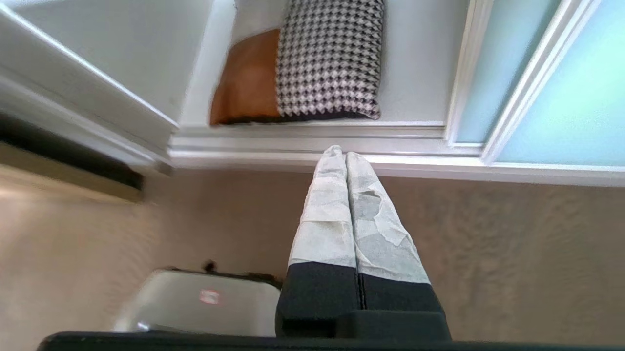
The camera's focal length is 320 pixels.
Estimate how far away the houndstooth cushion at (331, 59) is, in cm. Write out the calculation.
True size ≈ 23.0 cm
Edge pixels: (277, 59), (380, 59)
Size in pixels = 380 − 277 = 103 px
Distance = focal length × true size / size in pixels = 320 × 23.0 / 103 = 71.5 cm
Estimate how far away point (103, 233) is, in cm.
96.7
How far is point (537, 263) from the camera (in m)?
0.64
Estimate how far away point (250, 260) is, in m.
0.81
